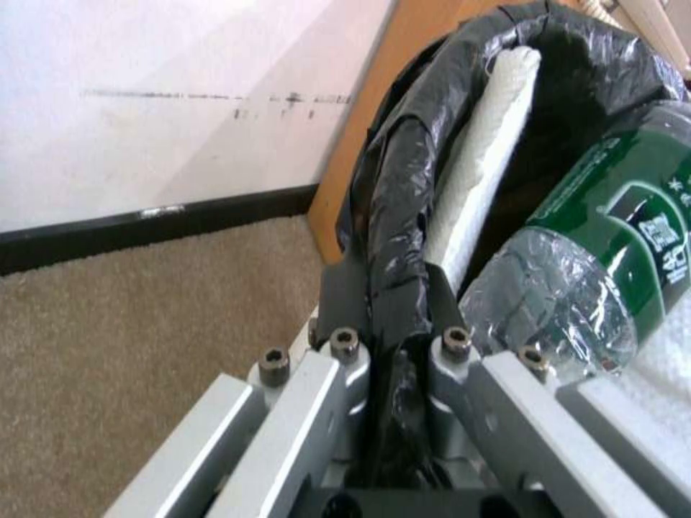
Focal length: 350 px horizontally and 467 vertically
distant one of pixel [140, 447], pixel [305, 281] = pixel [305, 281]
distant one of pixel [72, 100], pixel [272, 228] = pixel [272, 228]
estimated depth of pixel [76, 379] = 0.400 meters
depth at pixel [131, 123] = 0.375 meters
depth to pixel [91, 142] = 0.366 meters
